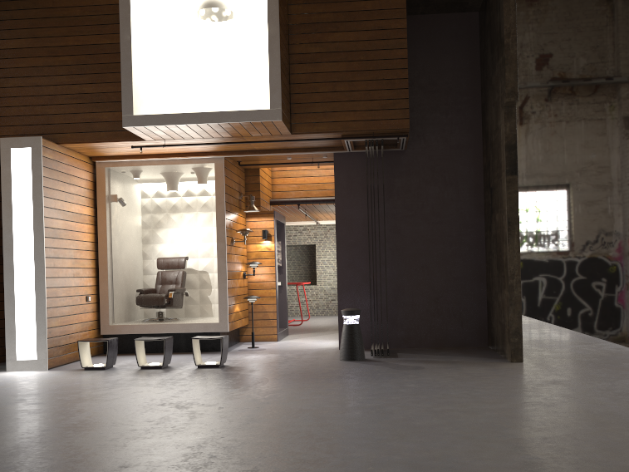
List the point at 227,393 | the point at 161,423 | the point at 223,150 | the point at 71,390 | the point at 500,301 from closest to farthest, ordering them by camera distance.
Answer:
1. the point at 161,423
2. the point at 227,393
3. the point at 71,390
4. the point at 500,301
5. the point at 223,150

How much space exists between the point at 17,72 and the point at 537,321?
11429 mm

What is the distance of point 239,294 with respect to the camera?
12250 millimetres

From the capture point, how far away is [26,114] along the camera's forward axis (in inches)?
409

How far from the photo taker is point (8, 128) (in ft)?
34.2

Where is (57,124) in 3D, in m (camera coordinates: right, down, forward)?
(-3.56, -1.54, 10.38)

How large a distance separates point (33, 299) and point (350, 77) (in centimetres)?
513

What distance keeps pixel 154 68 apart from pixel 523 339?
7.12 m

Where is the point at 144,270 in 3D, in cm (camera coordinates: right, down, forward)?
(-302, 62, 1313)

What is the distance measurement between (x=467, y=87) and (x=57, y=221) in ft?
20.6

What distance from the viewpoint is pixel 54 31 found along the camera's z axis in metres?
10.4

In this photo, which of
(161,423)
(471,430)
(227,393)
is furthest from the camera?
(227,393)

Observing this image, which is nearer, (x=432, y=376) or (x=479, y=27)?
(x=432, y=376)

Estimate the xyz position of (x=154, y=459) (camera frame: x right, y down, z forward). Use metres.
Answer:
(-1.03, 1.44, 4.69)

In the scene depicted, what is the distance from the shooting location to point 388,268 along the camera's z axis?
11221mm

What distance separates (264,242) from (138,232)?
2.21 meters

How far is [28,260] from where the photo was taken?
385 inches

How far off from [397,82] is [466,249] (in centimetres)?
281

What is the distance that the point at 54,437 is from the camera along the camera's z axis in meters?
5.47

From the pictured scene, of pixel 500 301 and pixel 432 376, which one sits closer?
pixel 432 376

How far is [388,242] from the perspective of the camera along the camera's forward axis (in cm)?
1124

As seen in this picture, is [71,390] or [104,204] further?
[104,204]

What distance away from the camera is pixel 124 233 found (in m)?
12.3
